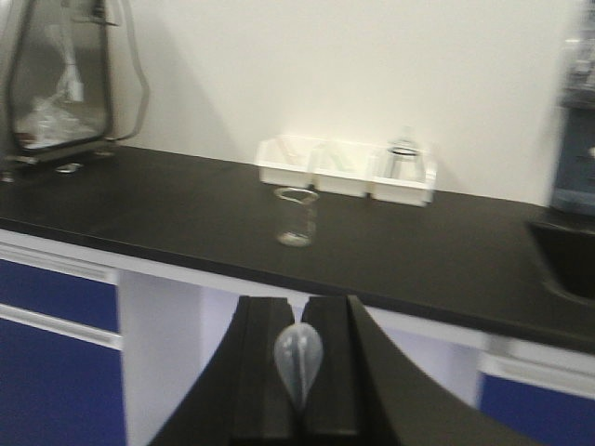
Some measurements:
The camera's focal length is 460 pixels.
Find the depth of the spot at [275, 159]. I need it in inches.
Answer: Approximately 52.8 inches.
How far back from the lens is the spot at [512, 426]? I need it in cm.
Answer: I'd say 70.8 centimeters.
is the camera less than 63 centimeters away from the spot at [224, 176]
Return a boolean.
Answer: False
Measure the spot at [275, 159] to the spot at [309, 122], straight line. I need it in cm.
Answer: 17.8 centimeters or so.
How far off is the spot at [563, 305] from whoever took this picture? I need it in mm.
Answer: Depth: 724 millimeters.
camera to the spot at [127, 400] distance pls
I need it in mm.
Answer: Looks like 976 millimeters.
